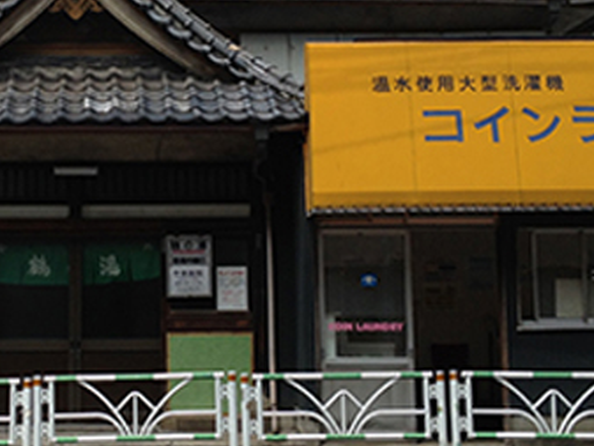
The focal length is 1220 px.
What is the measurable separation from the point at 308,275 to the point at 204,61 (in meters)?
3.00

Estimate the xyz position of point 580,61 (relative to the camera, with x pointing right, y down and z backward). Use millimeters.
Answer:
(3368, -1946, -14975)

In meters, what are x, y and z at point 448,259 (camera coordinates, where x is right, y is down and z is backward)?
(2.27, 0.54, -18.95)

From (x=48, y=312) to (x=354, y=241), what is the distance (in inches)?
157

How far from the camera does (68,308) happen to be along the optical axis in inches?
606

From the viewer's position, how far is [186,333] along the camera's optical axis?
15.2m

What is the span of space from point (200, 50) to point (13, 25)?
2.43m

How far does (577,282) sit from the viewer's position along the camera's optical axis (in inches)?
610

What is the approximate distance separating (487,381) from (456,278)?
2.87 m

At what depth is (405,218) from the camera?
1501 centimetres

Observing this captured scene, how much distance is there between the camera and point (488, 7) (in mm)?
18513

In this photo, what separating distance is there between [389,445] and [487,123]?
4.02m

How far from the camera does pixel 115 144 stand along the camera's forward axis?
15.1m

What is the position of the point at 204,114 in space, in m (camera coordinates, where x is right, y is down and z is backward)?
(-1.10, -1.29, -14.35)

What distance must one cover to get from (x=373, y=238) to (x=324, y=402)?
2144 mm

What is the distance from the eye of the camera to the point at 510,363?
49.7 feet

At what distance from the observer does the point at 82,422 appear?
50.9 ft

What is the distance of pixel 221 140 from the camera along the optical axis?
15.2 meters
